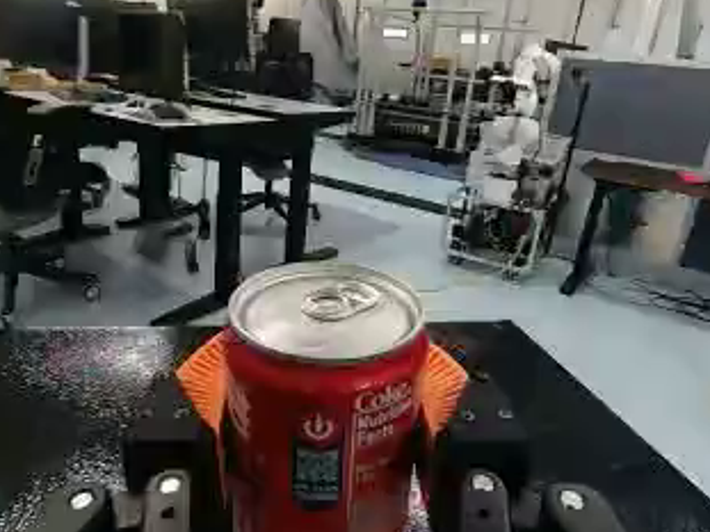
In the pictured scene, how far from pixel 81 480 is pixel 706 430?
2109 mm

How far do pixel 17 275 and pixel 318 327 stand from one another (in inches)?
91.70

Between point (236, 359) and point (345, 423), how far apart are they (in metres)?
0.033

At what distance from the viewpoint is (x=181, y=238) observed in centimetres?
298.6

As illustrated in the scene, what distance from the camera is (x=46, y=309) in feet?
6.708

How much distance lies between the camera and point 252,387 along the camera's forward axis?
0.139m

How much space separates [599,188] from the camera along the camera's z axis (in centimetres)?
297.2

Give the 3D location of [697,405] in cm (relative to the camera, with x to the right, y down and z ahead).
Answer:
(122.4, 49.9, 203.6)

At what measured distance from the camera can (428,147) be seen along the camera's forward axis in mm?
6193

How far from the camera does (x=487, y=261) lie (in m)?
2.971

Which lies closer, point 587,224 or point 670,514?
point 670,514

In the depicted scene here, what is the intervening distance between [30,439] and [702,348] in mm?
2798

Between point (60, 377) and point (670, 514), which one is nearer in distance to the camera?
point (670, 514)

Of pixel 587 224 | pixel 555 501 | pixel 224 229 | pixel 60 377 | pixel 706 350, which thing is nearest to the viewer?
pixel 555 501

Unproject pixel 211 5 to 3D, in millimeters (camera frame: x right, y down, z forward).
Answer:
(-563, -1019, 2091)

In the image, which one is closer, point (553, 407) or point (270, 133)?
point (553, 407)

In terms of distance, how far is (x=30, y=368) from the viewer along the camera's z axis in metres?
0.384

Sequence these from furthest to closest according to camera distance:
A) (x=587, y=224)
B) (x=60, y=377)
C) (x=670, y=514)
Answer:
(x=587, y=224)
(x=60, y=377)
(x=670, y=514)

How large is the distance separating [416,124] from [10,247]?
4.777 metres

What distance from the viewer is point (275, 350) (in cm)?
13.5

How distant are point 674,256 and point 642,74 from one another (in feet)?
3.369

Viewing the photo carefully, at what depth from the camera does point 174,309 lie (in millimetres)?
2151

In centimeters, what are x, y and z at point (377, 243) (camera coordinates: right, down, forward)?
(13.5, -13.9, 332.2)
